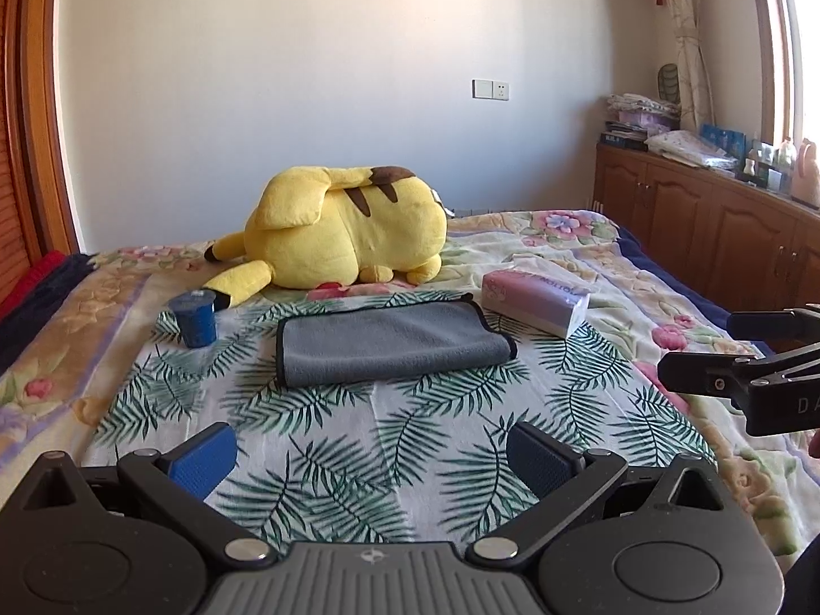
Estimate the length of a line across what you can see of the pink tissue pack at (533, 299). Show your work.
Actual size ≈ 7.6 cm
Edges: (524, 324), (542, 275)
Size in the image = √((542 - 524)² + (324 - 275)²) = 52 px
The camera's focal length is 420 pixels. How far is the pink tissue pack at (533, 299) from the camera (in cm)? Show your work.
Distance from the camera = focal length × actual size / size in the image = 420 × 7.6 / 52 = 61.4 cm
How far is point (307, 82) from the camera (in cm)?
143.5
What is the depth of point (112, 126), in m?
1.369
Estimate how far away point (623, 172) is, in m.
1.525
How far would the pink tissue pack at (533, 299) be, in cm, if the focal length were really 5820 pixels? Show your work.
Distance from the camera = focal length × actual size / size in the image = 5820 × 7.6 / 52 = 850.6 cm
